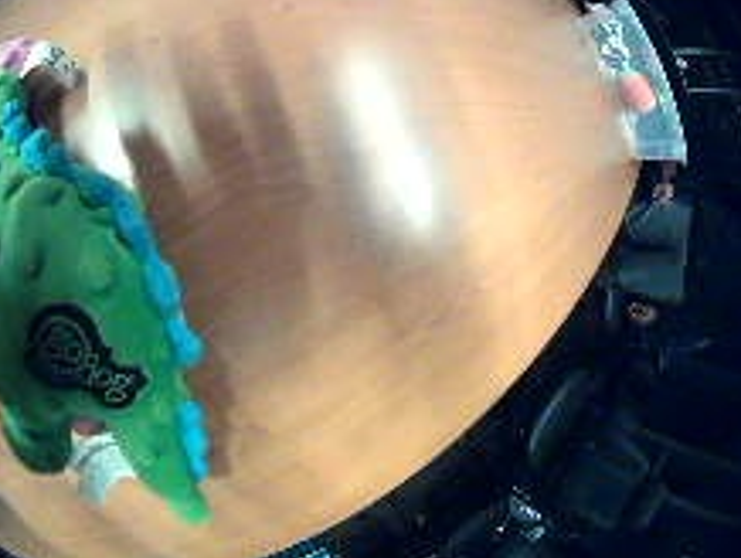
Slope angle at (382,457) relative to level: 0 deg
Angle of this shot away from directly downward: 27 deg
